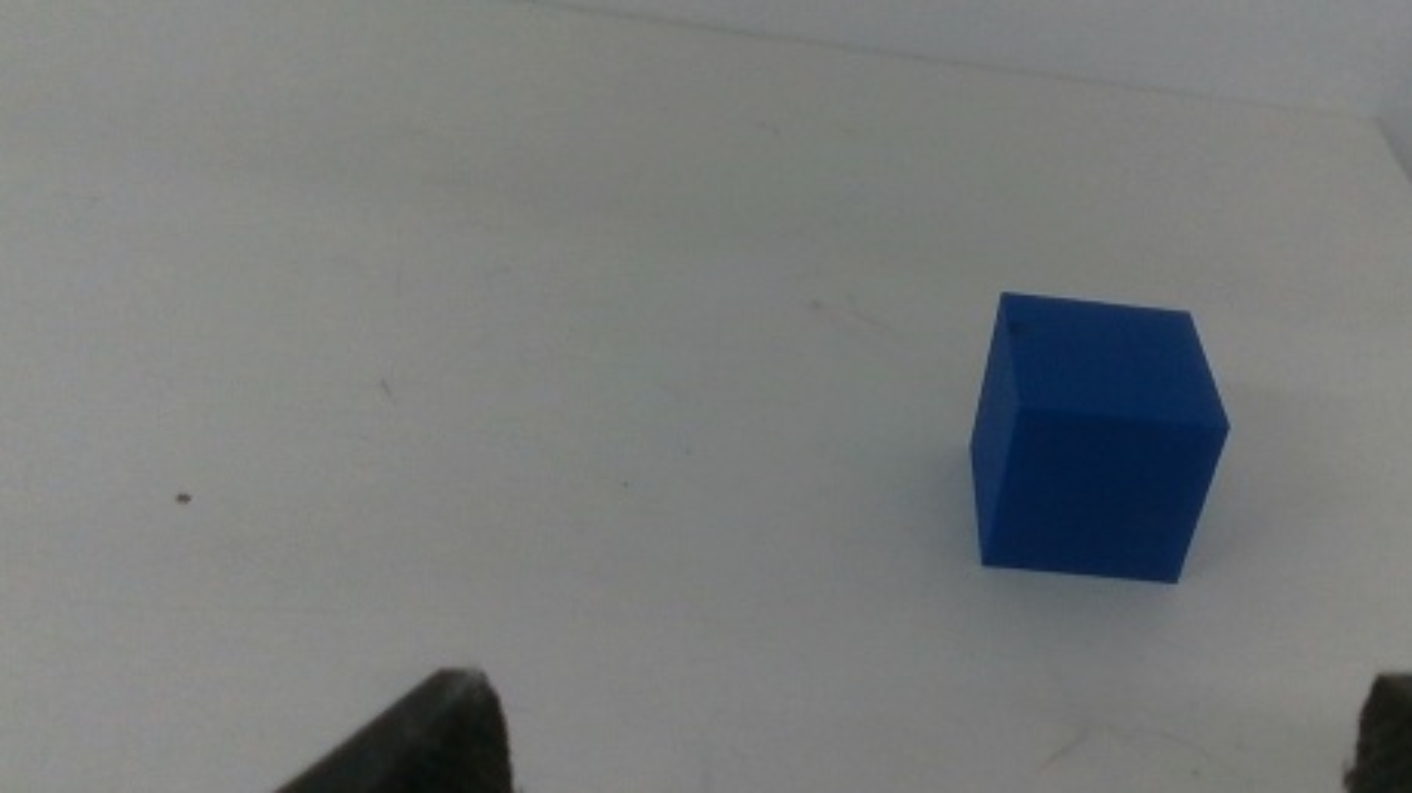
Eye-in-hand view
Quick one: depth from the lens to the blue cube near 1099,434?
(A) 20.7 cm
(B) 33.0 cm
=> B
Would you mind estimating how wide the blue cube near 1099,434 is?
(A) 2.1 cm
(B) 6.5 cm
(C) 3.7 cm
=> B
